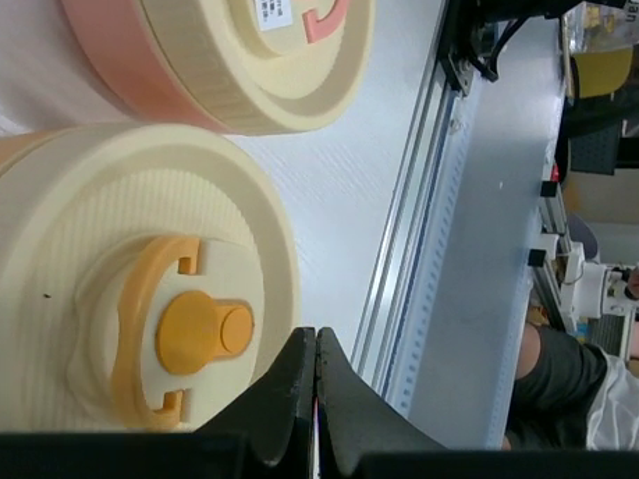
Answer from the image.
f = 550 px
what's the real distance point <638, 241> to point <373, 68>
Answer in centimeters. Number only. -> 488.6
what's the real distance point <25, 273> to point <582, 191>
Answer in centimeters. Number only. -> 525.9
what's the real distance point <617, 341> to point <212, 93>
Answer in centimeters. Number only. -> 392.6
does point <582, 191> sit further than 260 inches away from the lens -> No
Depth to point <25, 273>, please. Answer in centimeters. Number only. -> 11.6
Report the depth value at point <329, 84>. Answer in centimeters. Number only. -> 22.1
